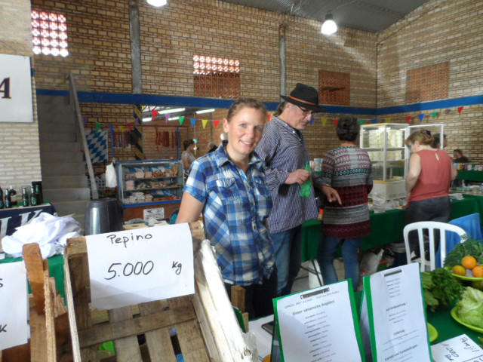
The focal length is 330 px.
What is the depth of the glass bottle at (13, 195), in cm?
433.0
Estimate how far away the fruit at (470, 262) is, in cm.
179.0
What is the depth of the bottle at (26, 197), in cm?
422.0
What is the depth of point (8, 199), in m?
4.119
